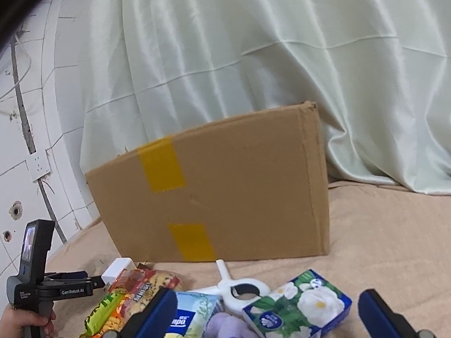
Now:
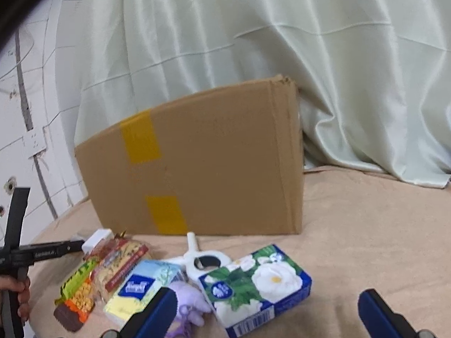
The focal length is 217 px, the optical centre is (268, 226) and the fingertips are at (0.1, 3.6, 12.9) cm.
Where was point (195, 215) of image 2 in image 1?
[223, 242]
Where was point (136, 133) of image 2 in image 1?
[156, 160]
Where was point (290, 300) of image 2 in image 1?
[334, 322]
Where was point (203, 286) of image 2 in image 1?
[250, 317]
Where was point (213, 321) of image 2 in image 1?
out of view
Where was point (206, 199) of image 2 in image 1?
[235, 226]
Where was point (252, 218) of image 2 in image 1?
[282, 243]
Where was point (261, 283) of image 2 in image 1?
[307, 309]
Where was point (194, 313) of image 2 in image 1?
out of view
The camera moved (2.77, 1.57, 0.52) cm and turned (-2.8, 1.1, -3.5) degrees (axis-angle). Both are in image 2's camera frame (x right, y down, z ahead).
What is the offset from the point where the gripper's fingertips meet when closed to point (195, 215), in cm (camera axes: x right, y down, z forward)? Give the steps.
Same point in image 1: (223, 242)
Lens distortion: too large to triangulate
Depth ≈ 24.4 cm
Right of the camera ≈ -8.5 cm
Down from the camera ≈ -1.2 cm
Offset = (right, down, depth) - fingertips = (-8.5, -1.2, 24.4) - (0.1, 3.6, 12.9) = (-8.6, -4.8, 11.5) cm
Between the fingers? no
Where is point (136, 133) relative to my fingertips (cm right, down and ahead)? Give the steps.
Same point in image 1: (156, 160)
Lens distortion: too large to triangulate
Depth ≈ 19.1 cm
Right of the camera ≈ -14.6 cm
Down from the camera ≈ -10.3 cm
Offset = (right, down, depth) - fingertips = (-14.6, -10.3, 19.1) - (0.1, 3.6, 12.9) = (-14.7, -13.9, 6.2) cm
Between the fingers? no
